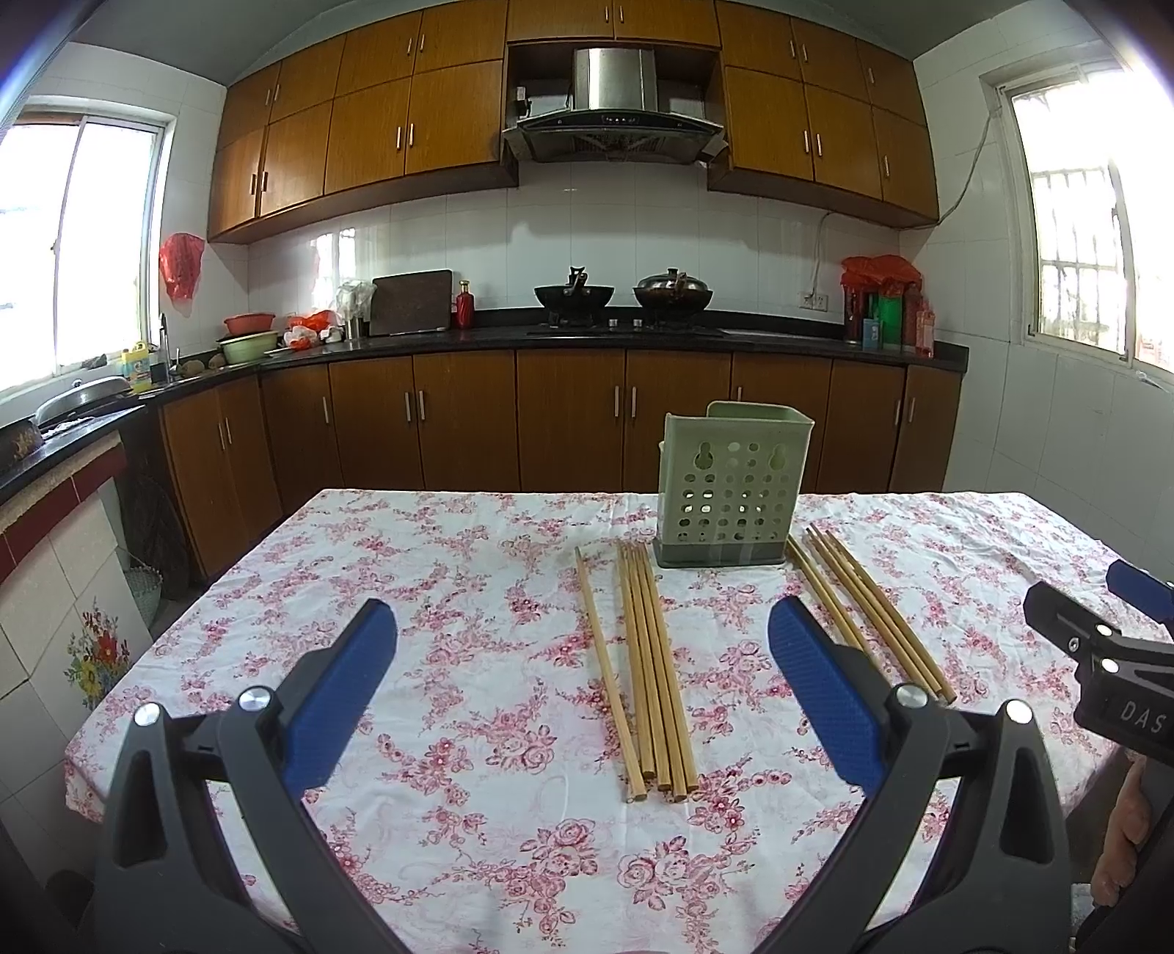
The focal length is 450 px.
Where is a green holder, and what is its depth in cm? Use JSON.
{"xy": [734, 492], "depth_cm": 38.4}
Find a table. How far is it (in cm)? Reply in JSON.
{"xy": [441, 845], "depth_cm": 15.9}
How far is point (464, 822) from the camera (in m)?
0.174
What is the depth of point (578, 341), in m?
1.499
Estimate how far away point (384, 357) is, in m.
1.515
